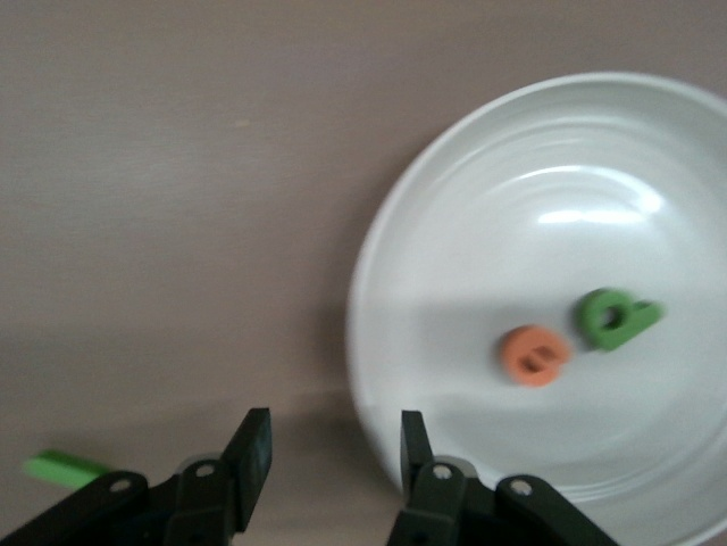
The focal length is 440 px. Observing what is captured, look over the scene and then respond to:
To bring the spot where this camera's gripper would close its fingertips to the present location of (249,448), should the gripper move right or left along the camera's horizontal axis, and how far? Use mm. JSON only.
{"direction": "left", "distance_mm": 23}

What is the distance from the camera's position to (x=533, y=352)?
18.7 centimetres

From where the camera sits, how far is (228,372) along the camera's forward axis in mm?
194

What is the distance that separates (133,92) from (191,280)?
8.3 cm

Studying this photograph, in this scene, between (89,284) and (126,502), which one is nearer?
(126,502)

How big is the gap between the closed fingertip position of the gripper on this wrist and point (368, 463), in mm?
44

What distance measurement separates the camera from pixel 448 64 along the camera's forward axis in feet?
0.621

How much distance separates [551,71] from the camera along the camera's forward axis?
0.191m

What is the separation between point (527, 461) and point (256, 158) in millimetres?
180

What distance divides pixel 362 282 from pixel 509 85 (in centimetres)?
10.9

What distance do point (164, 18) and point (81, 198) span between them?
0.084 metres

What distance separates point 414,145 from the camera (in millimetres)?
191

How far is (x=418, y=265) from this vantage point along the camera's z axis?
0.612ft

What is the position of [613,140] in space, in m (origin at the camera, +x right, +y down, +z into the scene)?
(0.104, -0.056, 0.182)

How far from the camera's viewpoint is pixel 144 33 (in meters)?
0.185

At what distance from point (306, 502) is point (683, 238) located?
0.671 ft

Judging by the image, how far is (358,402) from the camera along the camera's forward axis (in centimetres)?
19.6

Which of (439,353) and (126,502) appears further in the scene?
(439,353)

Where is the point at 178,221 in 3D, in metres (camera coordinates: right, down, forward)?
(-0.081, -0.023, 0.189)

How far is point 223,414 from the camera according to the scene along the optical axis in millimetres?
195

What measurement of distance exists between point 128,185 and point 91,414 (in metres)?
0.102

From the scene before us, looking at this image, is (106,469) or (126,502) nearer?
(126,502)

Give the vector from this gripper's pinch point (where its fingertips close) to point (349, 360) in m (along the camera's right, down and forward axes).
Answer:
(0.003, -0.022, 0.031)

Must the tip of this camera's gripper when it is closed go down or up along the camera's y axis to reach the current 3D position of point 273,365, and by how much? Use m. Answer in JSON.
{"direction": "up", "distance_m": 0.020}

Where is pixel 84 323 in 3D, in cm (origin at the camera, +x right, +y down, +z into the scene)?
(-12.3, 2.1, 19.0)
